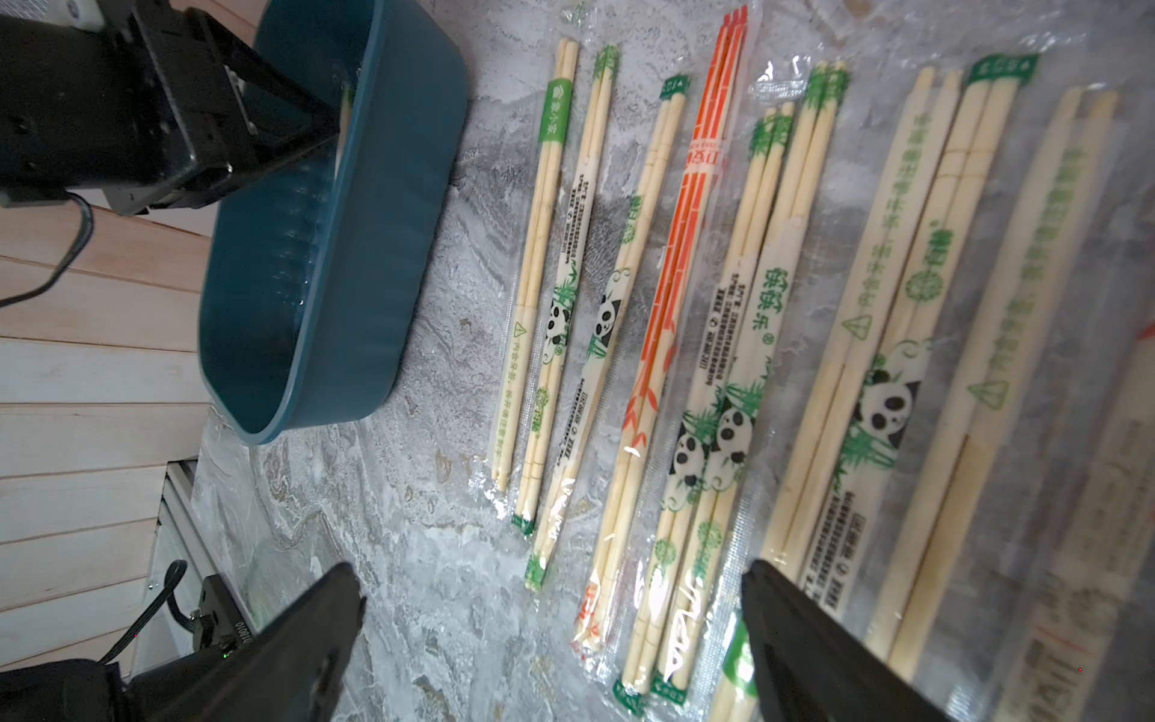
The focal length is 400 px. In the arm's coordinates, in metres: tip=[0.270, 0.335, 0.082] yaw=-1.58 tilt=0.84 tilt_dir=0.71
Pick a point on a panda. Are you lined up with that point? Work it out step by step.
Panda: pixel (884, 404)
Where the gripper would land if it went straight down: (664, 527)
Offset right in the image ≈ 0.067 m
Offset up in the image ≈ 0.042 m
Image right, in the arm's axes = (cos(yaw), sin(yaw)) = (cos(-1.58), sin(-1.58)) = (-0.009, -1.000)
Image up, in the arm's axes = (-sin(yaw), cos(yaw)) = (1.000, -0.009)
Move = offset right * image right + offset up * image up = 0.067 * (-0.009, -1.000) + 0.042 * (1.000, -0.009) = (0.041, -0.067) m
New position = tip + move = (0.270, 0.335) + (0.041, -0.067) = (0.311, 0.268) m
Distance to move = sqrt(0.041^2 + (-0.067)^2) = 0.079 m
Lined up (within 0.02 m)? 0.079 >= 0.02, so no
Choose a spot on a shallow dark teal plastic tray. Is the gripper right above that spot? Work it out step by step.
Shallow dark teal plastic tray: pixel (331, 292)
Where the gripper would land if it went straight down: (664, 527)
Offset right in the image ≈ -0.138 m
Offset up in the image ≈ 0.091 m
Image right, in the arm's axes = (cos(yaw), sin(yaw)) = (cos(-1.58), sin(-1.58)) = (-0.009, -1.000)
Image up, in the arm's axes = (-sin(yaw), cos(yaw)) = (1.000, -0.009)
Move = offset right * image right + offset up * image up = -0.138 * (-0.009, -1.000) + 0.091 * (1.000, -0.009) = (0.092, 0.137) m
New position = tip + move = (0.270, 0.335) + (0.092, 0.137) = (0.362, 0.472) m
Distance to move = sqrt(0.092^2 + 0.137^2) = 0.165 m
Lined up (within 0.02 m)? 0.165 >= 0.02, so no
